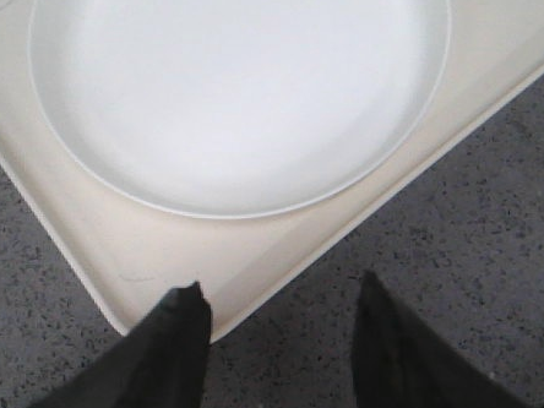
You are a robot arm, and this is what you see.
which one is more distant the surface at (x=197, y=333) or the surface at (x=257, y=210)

The surface at (x=257, y=210)

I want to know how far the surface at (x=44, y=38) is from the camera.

27.6 cm

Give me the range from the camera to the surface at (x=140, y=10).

29.2 cm

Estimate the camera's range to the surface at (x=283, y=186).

25.4 cm

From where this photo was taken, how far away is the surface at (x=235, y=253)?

25.0 cm

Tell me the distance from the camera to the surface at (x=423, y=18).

26.7 cm

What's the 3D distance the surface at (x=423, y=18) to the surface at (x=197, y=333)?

20.3 cm

